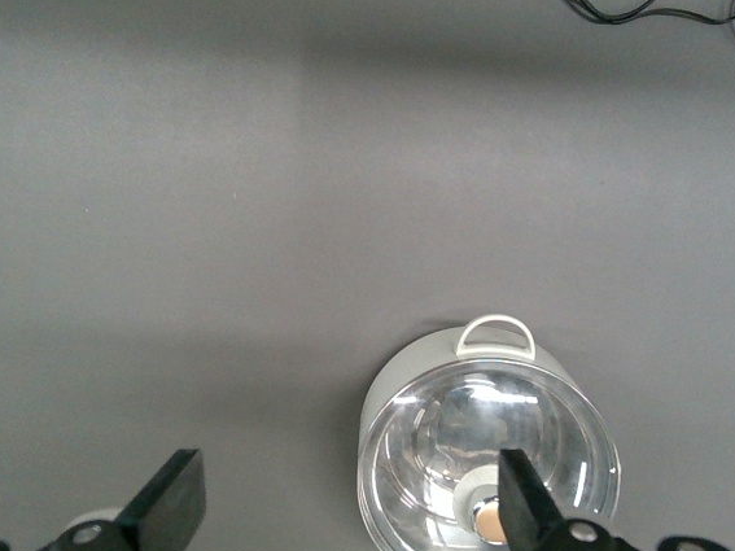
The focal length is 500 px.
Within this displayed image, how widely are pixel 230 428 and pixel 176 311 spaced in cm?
15.4

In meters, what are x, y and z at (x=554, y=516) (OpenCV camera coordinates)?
(0.043, 0.055, 0.112)

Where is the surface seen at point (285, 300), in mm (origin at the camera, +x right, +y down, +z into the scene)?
(-93, 28, 577)

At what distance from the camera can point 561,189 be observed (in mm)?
548

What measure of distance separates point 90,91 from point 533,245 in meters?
0.519

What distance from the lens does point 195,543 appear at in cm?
62.3

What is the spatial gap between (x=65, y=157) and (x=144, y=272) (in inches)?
6.08

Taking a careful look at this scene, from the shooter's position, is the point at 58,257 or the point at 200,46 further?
the point at 58,257

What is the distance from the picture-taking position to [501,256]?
0.560 metres

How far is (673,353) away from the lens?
22.20 inches

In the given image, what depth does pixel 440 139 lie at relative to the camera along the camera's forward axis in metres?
0.548

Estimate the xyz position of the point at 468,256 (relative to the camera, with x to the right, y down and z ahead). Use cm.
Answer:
(11.3, -2.2, 56.1)

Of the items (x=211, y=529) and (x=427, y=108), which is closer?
(x=427, y=108)

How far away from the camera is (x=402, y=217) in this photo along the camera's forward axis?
1.836ft

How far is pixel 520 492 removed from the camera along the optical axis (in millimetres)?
121

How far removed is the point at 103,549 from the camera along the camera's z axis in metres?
0.101

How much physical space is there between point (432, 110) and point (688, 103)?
27.4cm

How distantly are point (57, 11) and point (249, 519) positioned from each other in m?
0.622

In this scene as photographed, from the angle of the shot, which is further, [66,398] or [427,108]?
[66,398]

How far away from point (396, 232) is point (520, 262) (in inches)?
5.64

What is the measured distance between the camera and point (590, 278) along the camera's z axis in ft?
1.831
